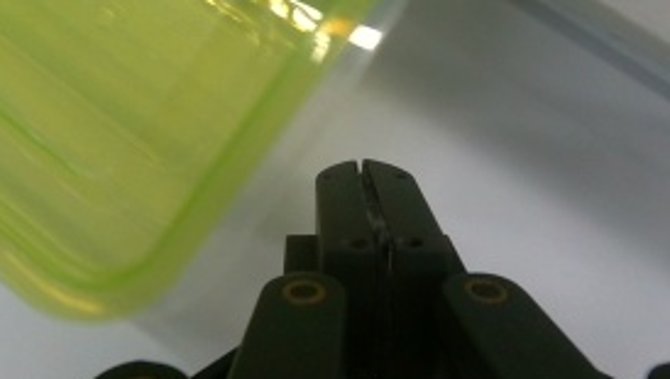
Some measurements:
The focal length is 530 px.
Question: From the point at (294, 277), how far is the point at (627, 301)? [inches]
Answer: Close to 4.2 in.

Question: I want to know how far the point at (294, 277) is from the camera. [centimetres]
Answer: Estimated at 7.6 cm.

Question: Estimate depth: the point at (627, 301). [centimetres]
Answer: It's about 14.1 cm away.

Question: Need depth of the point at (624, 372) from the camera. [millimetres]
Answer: It's about 141 mm away.

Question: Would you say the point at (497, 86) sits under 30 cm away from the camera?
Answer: yep

